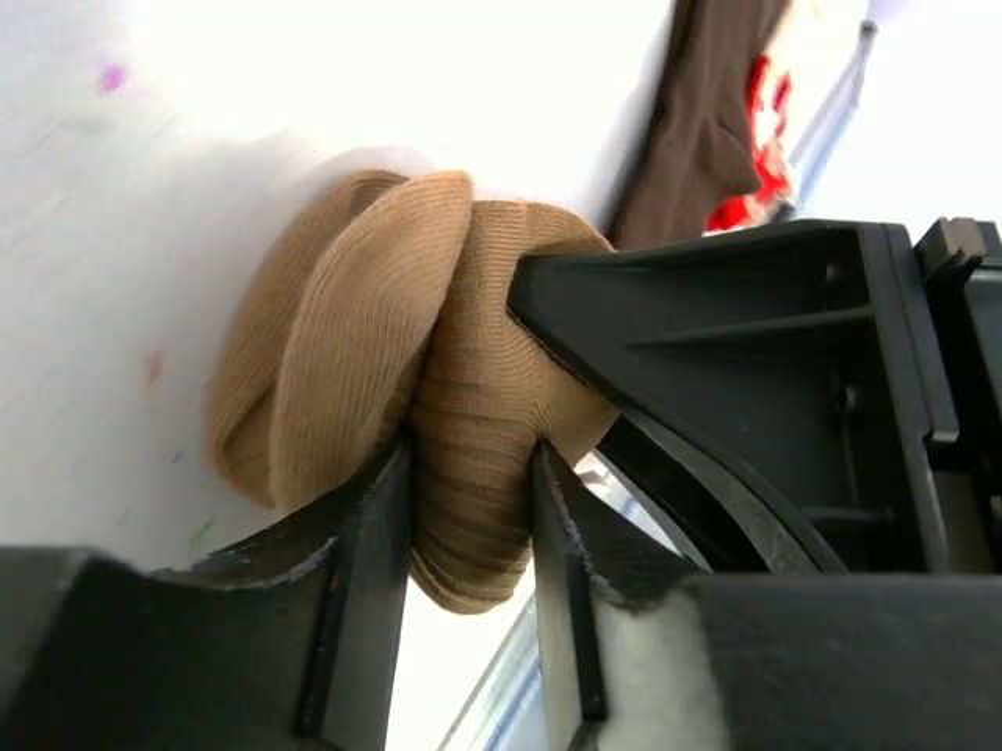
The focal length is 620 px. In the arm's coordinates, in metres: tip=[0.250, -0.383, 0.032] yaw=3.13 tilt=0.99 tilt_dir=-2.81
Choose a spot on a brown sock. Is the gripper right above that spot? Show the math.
Brown sock: pixel (492, 391)
Spot straight below the gripper: (408, 420)
Gap right in the image ≈ -0.003 m
Gap up in the image ≈ 0.023 m
Image right, in the arm's axes = (cos(yaw), sin(yaw)) = (cos(3.13), sin(3.13)) = (-1.000, 0.012)
Image up, in the arm's axes = (-sin(yaw), cos(yaw)) = (-0.012, -1.000)
Move = gap right · image right + gap up · image up = -0.003 · (-1.000, 0.012) + 0.023 · (-0.012, -1.000) = (0.003, -0.023) m
New position = tip + move = (0.250, -0.383) + (0.003, -0.023) = (0.253, -0.406) m
Length of the move = √(0.003² + (-0.023)²) = 0.023 m
Lined up (within 0.02 m)? 0.023 ≥ 0.02, so no
